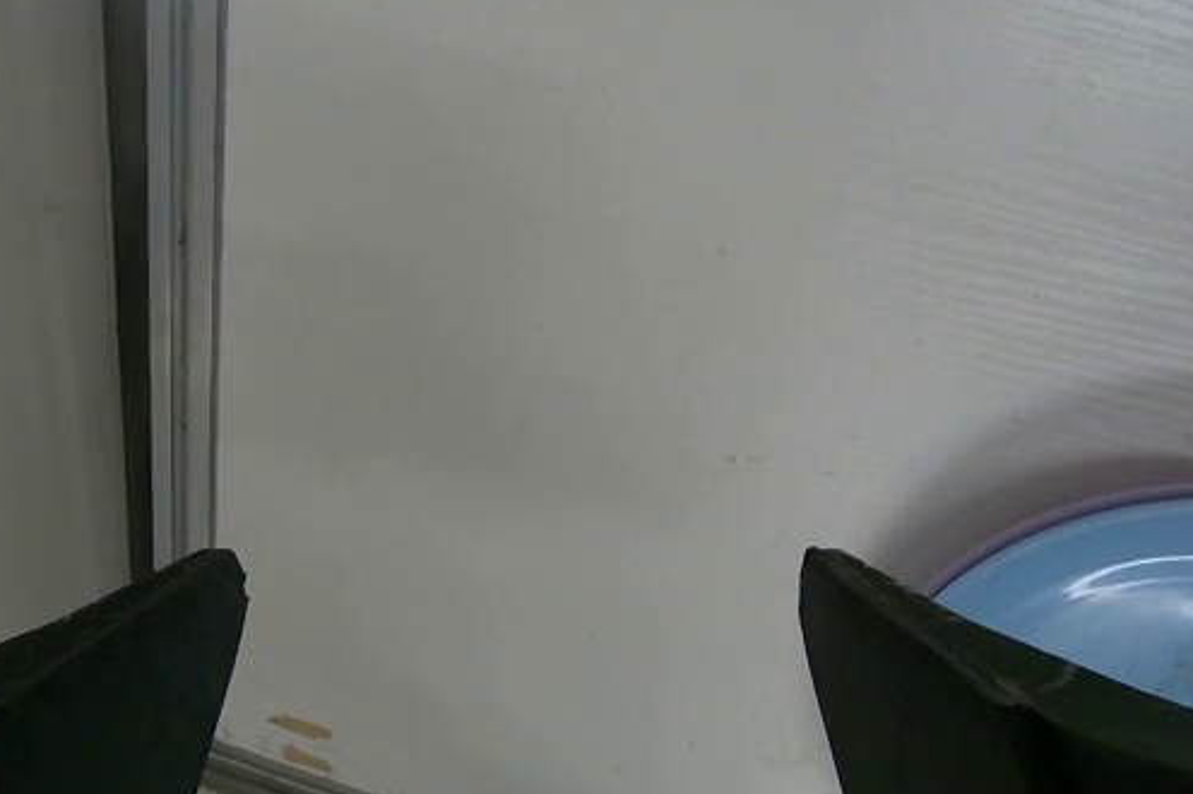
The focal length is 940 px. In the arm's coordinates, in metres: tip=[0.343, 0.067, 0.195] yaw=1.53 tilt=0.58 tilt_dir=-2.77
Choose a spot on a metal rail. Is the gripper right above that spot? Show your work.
Metal rail: pixel (186, 236)
Going straight down, the gripper lands at: (674, 327)
Error right in the picture ≈ -0.190 m
Error up in the picture ≈ 0.025 m
Picture right, in the arm's axes = (cos(yaw), sin(yaw)) = (cos(1.53), sin(1.53)) = (0.041, 0.999)
Picture up, in the arm's axes = (-sin(yaw), cos(yaw)) = (-0.999, 0.041)
Move = error right × picture right + error up × picture up = -0.190 × (0.041, 0.999) + 0.025 × (-0.999, 0.041) = (-0.033, -0.189) m
New position = tip + move = (0.343, 0.067) + (-0.033, -0.189) = (0.310, -0.122) m
Length of the move = √((-0.033)² + (-0.189)²) = 0.192 m
Lined up (within 0.02 m)? 0.192 ≥ 0.02, so no
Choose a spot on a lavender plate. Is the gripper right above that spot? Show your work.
Lavender plate: pixel (1049, 537)
Going straight down, the gripper lands at: (674, 327)
Error right in the picture ≈ 0.124 m
Error up in the picture ≈ -0.060 m
Picture right, in the arm's axes = (cos(yaw), sin(yaw)) = (cos(1.53), sin(1.53)) = (0.041, 0.999)
Picture up, in the arm's axes = (-sin(yaw), cos(yaw)) = (-0.999, 0.041)
Move = error right × picture right + error up × picture up = 0.124 × (0.041, 0.999) + (-0.060) × (-0.999, 0.041) = (0.065, 0.121) m
New position = tip + move = (0.343, 0.067) + (0.065, 0.121) = (0.408, 0.188) m
Length of the move = √(0.065² + 0.121²) = 0.137 m
Lined up (within 0.02 m)? 0.137 ≥ 0.02, so no
